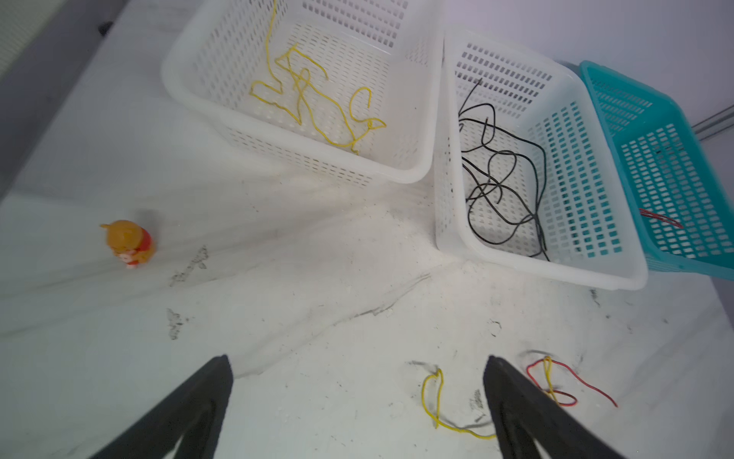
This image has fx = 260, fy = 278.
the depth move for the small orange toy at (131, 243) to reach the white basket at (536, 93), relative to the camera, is farther
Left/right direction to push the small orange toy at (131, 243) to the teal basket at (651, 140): right.
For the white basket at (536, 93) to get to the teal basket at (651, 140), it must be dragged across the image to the right.
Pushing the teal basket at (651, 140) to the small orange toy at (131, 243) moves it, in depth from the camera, closer
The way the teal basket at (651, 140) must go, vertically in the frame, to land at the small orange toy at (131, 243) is down.
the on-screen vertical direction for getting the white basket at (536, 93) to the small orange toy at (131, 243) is down
